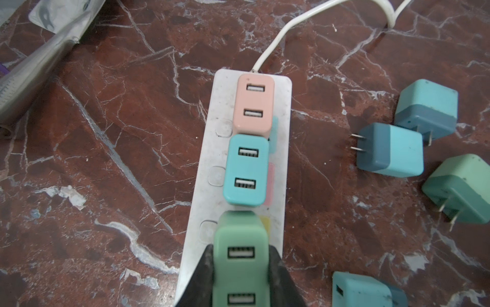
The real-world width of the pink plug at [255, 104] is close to 2.5 centimeters.
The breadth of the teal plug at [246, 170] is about 2.5 centimeters.
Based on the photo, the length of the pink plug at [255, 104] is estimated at 4.1 centimeters.
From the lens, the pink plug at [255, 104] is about 11.4 centimeters away.
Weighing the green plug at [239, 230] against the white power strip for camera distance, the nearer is the green plug.
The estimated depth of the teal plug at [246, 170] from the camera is 10.4 centimeters.
